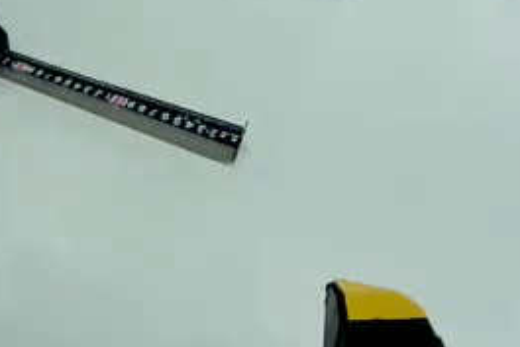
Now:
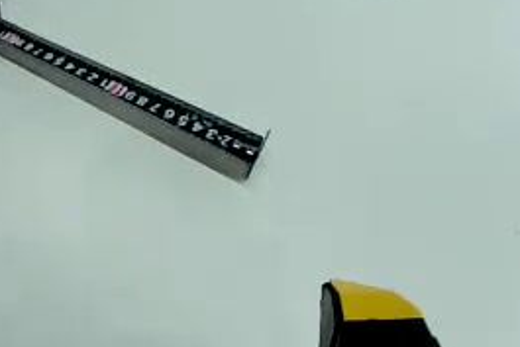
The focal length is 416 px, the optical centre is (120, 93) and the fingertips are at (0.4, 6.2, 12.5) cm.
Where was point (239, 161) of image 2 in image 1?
[225, 148]
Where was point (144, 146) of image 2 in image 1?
[142, 145]
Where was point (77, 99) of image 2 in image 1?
[84, 111]
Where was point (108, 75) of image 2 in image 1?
[111, 90]
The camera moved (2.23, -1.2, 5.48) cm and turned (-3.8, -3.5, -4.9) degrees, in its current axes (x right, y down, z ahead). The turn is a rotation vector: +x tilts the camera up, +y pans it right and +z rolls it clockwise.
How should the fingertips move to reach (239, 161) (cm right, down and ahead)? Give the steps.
Match in image 1: (225, 148)
Lens distortion: small
Without the rotation = (225, 148) rotated by (3.8, 3.5, 4.9) degrees = (248, 131)
Parallax in y = 131 - 161 = -30 px
Pixels from centre = 131 - 93 = 38 px
Depth = (focal length * move down - pixels from centre * move ahead) / parallax = (416 * (-1.2) - 38 * 5.48) / (-30) = (-499.2 - 208.24) / (-30) = -707.44 / (-30) = 23.6 cm
Right of the camera ≈ 7.0 cm
Down from the camera ≈ 4.0 cm
Offset = (right, down, depth) - fingertips = (7.0, 4.0, 23.6) - (0.4, 6.2, 12.5) = (6.6, -2.2, 11.1) cm
If I closed now, would that point be between the fingertips? no
